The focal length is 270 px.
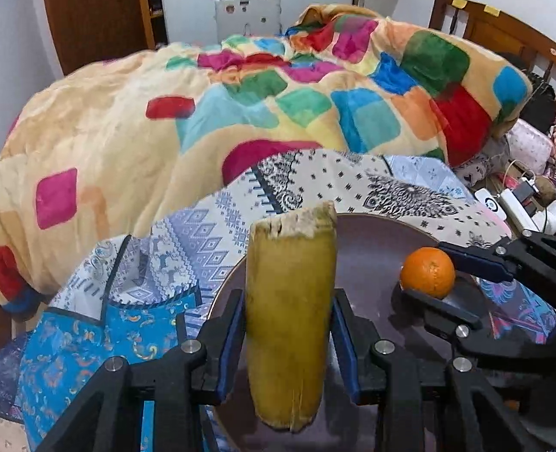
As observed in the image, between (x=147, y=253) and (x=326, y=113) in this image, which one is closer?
(x=147, y=253)

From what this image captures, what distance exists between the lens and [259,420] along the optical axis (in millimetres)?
121

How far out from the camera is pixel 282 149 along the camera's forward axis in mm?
293

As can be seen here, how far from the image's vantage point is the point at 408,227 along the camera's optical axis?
0.187 m

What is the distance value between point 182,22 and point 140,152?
1558 mm

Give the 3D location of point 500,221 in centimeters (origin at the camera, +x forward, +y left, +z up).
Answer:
(43.2, -48.9, 1.3)

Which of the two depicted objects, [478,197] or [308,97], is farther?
[478,197]

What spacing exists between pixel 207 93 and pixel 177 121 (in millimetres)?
68

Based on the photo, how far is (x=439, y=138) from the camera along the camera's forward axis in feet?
1.286

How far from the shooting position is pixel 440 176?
391 millimetres

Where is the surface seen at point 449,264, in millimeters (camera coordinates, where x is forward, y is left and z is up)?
(136, -104, -23)

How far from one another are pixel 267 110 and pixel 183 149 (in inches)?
5.99

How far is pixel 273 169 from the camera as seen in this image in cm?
27.5

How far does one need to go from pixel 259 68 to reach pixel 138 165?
1.193ft

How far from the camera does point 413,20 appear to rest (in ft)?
3.606

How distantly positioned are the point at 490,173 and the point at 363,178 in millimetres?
504

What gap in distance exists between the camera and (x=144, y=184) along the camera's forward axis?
30.8 centimetres

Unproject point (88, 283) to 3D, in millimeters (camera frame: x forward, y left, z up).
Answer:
(221, 200, -58)

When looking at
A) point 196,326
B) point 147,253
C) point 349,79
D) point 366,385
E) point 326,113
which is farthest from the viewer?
point 349,79

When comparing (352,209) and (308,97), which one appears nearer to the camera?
(352,209)

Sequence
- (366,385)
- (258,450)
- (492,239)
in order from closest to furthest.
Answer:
(366,385), (258,450), (492,239)

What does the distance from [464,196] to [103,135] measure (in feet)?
2.021

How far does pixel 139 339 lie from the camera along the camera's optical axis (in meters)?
0.158
